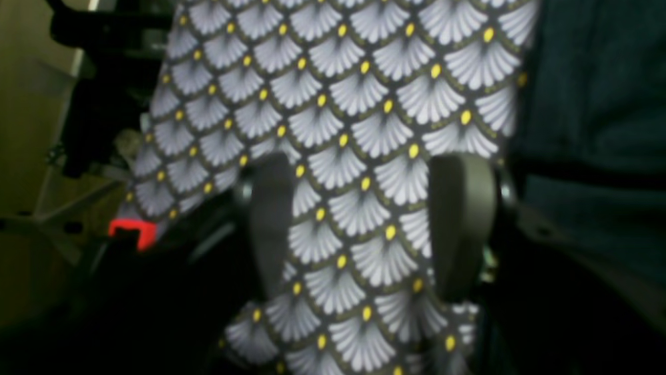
[INFO] 3D distance between the surface at (309, 124) and the T-shirt located at (650, 89) (inches): 5.9
[INFO] distance to the surface at (336, 10) minus distance to the surface at (390, 168) (inches): 1.1
[INFO] depth at the T-shirt located at (650, 89) (inches): 4.9
[INFO] the surface at (416, 312) or the surface at (309, 124) farther away: surface at (309, 124)
[INFO] depth excess of the surface at (215, 83) over the surface at (375, 82) (inches): 1.8
